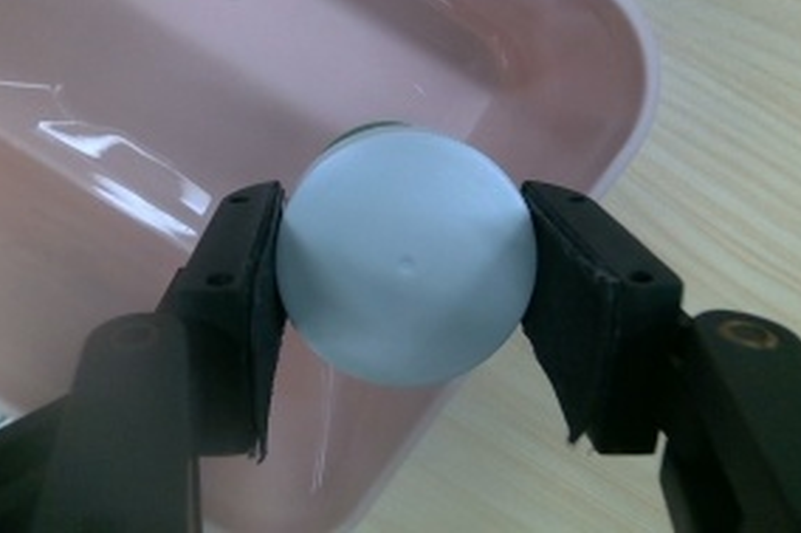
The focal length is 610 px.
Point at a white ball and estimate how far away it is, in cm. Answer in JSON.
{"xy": [407, 258], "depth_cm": 9.2}
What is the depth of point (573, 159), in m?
0.152
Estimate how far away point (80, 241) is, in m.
0.234
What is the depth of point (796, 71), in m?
0.245
